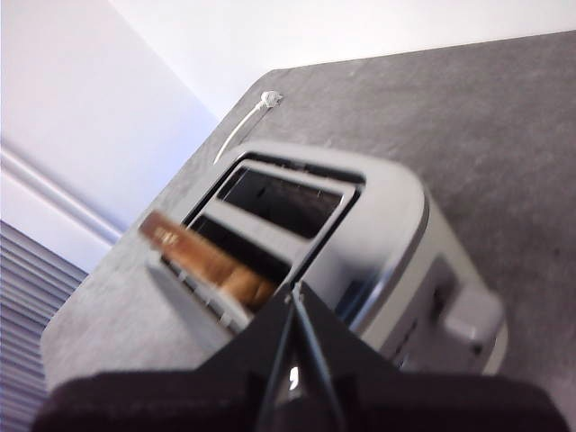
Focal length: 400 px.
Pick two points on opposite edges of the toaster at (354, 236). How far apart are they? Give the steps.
Actual size ≈ 27.5 cm
Edge pixels: (227, 152), (507, 337)
Apparent size = √((507 − 227)² + (337 − 152)²) = 336 px
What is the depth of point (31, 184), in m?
1.20
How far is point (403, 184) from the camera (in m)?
0.23
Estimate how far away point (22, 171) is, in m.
1.17
